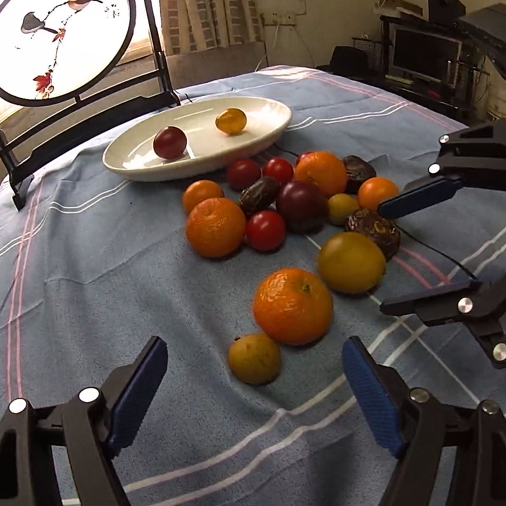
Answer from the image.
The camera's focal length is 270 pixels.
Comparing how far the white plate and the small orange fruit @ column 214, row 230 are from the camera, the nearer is the small orange fruit.
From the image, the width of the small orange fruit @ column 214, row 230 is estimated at 4.2 cm.
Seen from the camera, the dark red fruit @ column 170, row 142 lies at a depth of 28.4 cm.
